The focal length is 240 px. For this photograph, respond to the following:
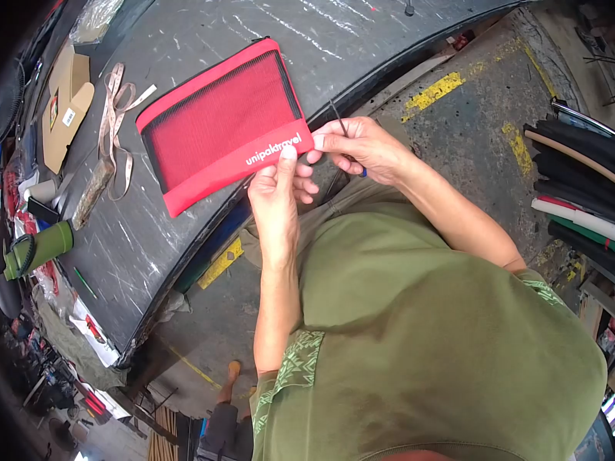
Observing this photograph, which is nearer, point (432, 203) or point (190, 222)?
point (432, 203)

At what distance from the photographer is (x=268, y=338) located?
337mm

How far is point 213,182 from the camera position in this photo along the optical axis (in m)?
0.303

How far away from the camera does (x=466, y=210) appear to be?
265 millimetres

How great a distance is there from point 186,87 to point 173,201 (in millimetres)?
175

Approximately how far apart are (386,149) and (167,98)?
1.031 ft

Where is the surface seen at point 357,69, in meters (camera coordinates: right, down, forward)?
(0.061, -0.216, 0.258)

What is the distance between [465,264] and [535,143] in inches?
58.73

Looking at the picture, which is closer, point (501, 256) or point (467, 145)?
point (501, 256)

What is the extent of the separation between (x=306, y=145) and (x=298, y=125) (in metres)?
0.028

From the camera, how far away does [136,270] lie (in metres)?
0.415

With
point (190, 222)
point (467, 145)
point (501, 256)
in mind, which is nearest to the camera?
point (501, 256)

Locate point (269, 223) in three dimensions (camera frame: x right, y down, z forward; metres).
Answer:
(-0.046, -0.009, 0.287)

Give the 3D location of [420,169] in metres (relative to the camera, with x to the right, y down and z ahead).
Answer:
(0.139, -0.078, 0.265)

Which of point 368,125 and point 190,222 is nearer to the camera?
point 368,125

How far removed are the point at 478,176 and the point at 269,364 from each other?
133.0 cm

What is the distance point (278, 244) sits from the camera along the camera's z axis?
292 millimetres

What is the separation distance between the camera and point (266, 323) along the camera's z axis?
0.332 m

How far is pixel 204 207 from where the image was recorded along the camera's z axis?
0.347 meters

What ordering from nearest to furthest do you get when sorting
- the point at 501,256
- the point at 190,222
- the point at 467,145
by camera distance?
the point at 501,256 < the point at 190,222 < the point at 467,145

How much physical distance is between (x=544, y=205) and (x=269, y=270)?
1803mm

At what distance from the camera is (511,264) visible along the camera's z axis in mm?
243

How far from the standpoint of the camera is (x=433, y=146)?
103.3cm
